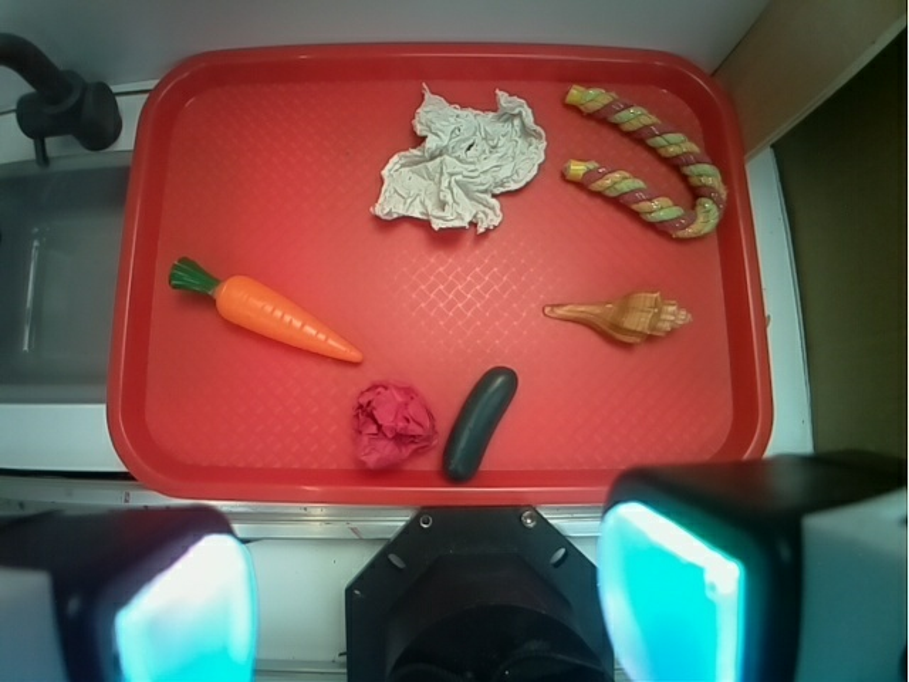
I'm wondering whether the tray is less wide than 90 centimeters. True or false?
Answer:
True.
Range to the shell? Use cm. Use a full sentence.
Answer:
The depth of the shell is 27.3 centimeters.
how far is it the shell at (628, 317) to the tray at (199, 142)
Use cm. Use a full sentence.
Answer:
The Euclidean distance from the shell to the tray measures 30.1 centimeters.
